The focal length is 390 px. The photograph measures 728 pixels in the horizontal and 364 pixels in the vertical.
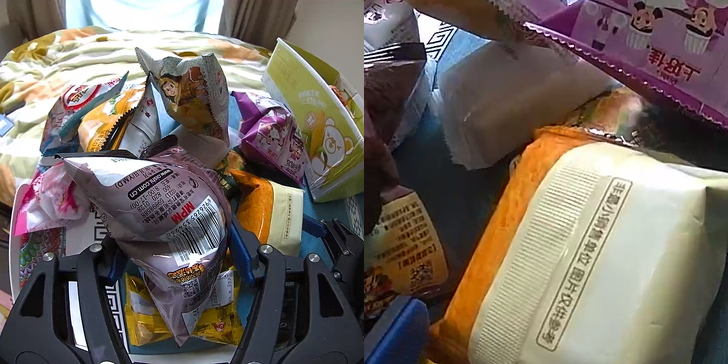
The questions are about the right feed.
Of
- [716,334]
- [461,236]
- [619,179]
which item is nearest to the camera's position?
[619,179]

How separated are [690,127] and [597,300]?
9.5 centimetres

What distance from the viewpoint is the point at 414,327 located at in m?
0.094

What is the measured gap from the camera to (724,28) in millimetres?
106

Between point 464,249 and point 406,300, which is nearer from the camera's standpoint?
point 406,300

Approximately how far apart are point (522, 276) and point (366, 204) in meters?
0.045

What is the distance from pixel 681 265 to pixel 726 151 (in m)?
0.081

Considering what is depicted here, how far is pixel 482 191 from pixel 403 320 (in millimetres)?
90

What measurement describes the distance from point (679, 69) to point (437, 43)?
8.08 inches

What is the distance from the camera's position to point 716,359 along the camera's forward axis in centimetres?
10.6

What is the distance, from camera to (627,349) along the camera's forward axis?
73 millimetres

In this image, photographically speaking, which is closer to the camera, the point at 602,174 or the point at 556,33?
the point at 602,174

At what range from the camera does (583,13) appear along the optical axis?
11.7 cm

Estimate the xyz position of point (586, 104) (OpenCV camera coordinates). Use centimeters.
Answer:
(1.7, -3.4, 16.5)

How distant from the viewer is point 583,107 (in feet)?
0.542

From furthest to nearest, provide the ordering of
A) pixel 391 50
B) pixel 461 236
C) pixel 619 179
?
pixel 461 236 → pixel 391 50 → pixel 619 179

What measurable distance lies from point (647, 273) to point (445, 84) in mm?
139

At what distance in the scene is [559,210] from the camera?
0.092 m

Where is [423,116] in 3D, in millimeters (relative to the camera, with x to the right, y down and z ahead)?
(-73, -38, 219)

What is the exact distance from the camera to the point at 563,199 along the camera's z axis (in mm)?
93

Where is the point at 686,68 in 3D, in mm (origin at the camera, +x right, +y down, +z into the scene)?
(43, -36, 112)

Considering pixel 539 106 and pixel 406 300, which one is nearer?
pixel 406 300

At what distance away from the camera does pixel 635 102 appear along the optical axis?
15.8 cm
